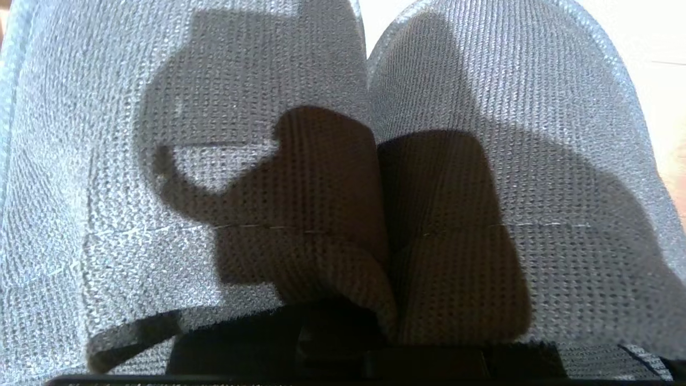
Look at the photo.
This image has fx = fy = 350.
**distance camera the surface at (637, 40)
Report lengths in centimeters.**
about 40.8 cm

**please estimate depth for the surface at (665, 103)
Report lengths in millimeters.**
about 429 mm

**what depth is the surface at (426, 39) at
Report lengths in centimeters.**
about 11.7 cm

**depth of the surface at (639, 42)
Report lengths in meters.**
about 0.409 m

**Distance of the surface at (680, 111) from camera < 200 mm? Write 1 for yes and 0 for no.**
0

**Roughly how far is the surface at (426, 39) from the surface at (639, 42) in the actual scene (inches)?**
about 18.1 in

